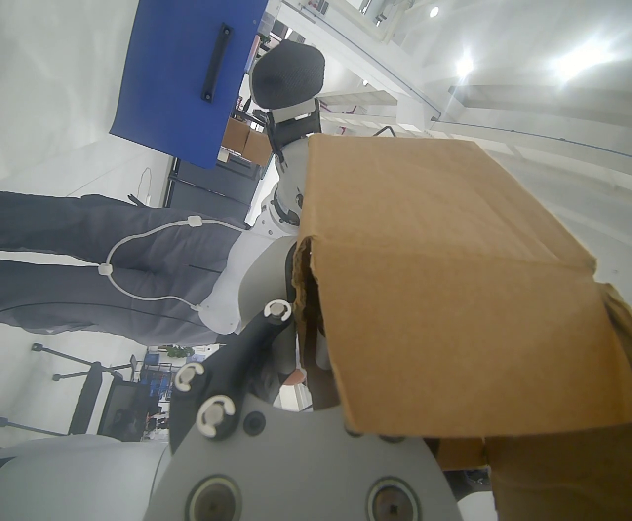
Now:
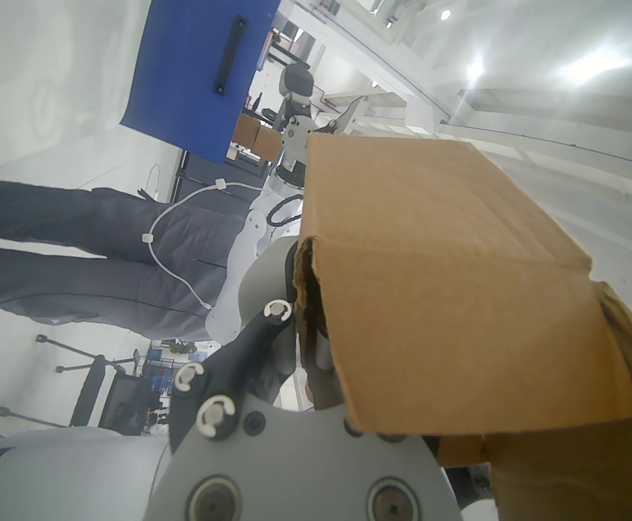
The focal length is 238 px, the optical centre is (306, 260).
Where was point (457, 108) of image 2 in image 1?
[448, 105]
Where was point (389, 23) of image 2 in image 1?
[378, 22]
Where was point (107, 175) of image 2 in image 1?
[97, 181]
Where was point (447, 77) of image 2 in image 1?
[436, 74]
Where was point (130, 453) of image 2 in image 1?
[128, 459]
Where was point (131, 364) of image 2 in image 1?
[128, 370]
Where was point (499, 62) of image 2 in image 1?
[488, 58]
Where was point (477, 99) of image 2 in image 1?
[467, 96]
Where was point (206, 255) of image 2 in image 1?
[198, 260]
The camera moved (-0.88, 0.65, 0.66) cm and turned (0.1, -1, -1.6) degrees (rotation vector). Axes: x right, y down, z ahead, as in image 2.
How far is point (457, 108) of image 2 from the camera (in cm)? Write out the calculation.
Same point in image 1: (448, 105)
Lens distortion: too large to triangulate
Depth by eye: about 480.6 cm
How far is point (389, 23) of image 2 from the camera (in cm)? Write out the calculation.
Same point in image 1: (378, 22)
Lens distortion: too large to triangulate
Depth by eye: about 453.6 cm
